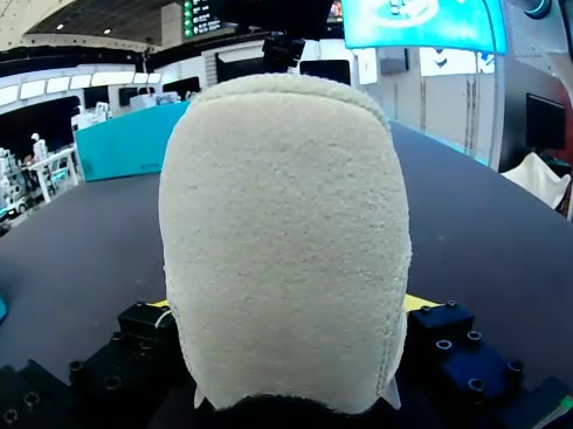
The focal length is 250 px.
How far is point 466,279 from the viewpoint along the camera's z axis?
0.142m

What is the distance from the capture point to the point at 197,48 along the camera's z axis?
203.70 inches

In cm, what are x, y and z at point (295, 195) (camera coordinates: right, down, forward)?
(0.2, -0.3, 4.6)

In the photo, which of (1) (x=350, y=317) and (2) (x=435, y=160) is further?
(2) (x=435, y=160)

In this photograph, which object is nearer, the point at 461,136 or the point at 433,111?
the point at 461,136

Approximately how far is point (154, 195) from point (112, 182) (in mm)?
207

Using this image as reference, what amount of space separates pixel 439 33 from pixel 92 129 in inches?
64.26

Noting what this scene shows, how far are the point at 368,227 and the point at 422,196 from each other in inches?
10.61

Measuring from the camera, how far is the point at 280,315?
45 mm

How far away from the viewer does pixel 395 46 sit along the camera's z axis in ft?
3.642

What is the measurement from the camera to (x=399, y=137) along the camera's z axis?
60.1 cm

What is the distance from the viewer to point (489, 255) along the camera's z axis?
15.7 centimetres

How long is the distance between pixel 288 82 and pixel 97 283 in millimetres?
228

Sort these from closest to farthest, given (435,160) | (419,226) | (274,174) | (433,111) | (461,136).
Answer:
(274,174)
(419,226)
(435,160)
(461,136)
(433,111)

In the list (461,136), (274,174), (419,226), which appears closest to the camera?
(274,174)

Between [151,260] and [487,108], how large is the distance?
3835 millimetres

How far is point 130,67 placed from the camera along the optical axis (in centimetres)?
497.6

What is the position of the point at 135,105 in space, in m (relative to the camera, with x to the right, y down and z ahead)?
(-4.220, -2.892, 5.403)

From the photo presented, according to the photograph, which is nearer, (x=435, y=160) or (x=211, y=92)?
(x=211, y=92)

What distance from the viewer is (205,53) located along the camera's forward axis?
17.320 feet

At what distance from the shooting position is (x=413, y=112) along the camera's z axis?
4.168m

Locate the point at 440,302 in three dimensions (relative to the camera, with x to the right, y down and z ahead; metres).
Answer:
(0.099, 0.059, 0.131)

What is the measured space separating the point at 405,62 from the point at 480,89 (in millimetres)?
2050
